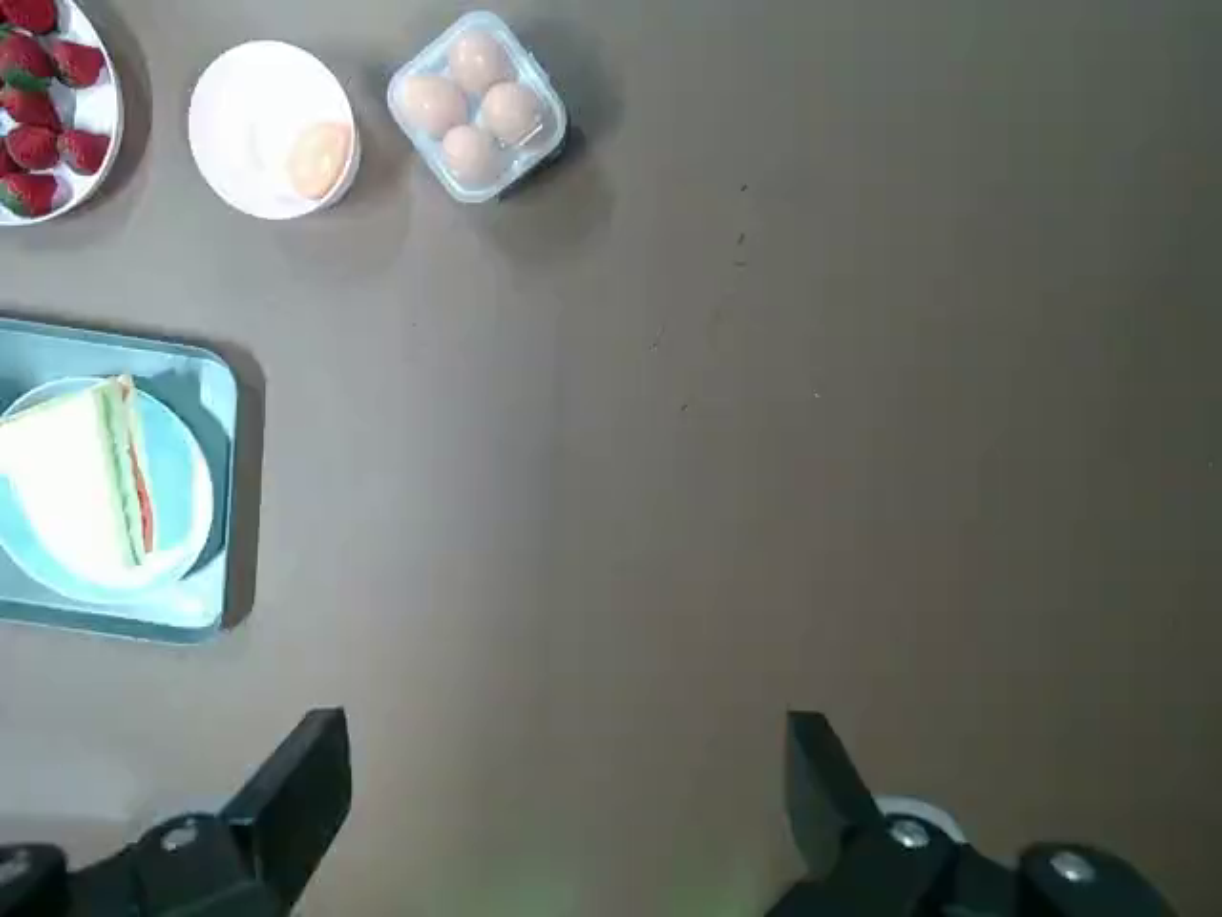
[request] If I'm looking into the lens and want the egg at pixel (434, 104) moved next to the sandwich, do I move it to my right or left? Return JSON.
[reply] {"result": "right"}
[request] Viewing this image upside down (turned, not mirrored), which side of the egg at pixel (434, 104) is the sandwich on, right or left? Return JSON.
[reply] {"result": "right"}
